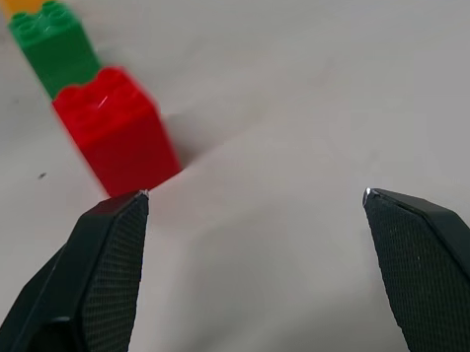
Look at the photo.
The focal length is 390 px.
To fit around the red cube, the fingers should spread 0.029 meters.
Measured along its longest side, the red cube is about 0.045 meters.
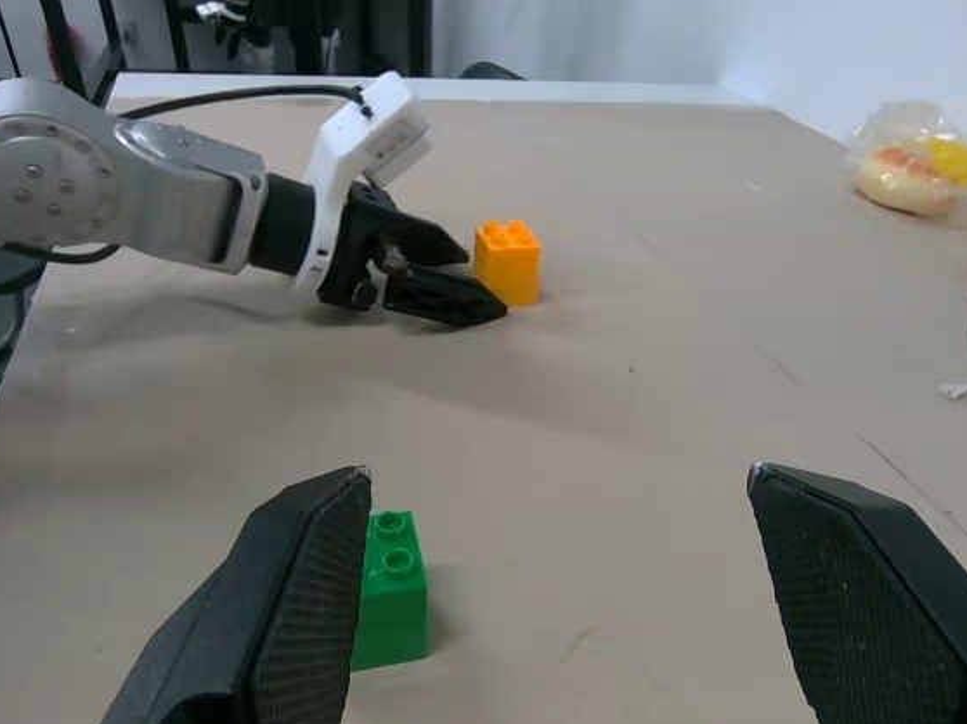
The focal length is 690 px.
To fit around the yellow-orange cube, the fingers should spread 0.038 meters.
